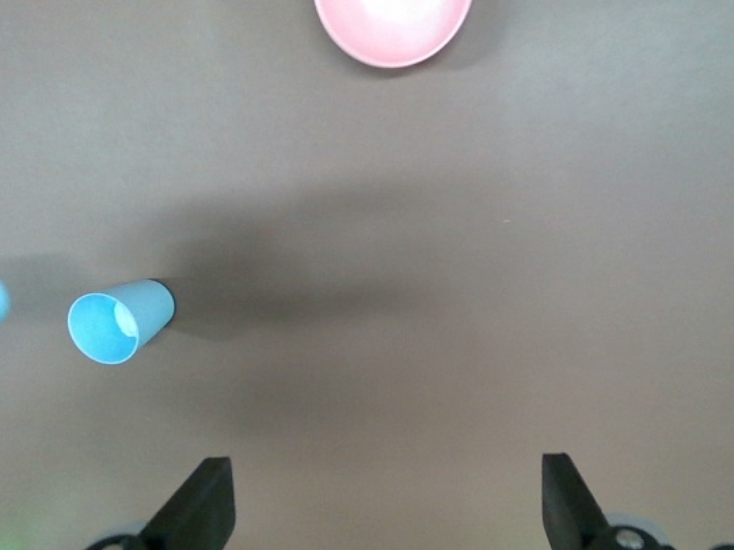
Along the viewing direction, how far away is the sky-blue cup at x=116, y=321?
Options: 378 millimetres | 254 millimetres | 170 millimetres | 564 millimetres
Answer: 564 millimetres
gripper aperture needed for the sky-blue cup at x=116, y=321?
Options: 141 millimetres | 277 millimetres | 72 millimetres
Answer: 72 millimetres
